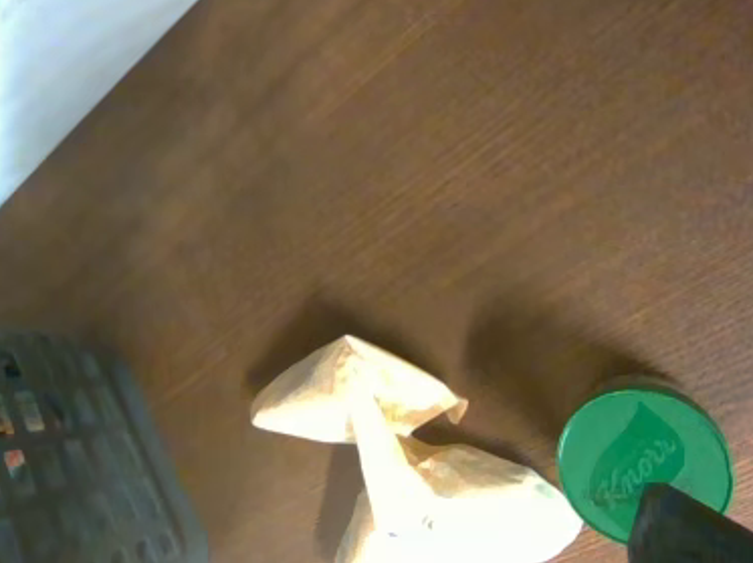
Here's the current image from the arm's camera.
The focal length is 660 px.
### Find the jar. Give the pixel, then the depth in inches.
column 644, row 461, 10.5 inches

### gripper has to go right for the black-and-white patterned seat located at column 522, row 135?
No black-and-white patterned seat in view

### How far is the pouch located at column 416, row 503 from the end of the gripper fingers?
10.1 inches

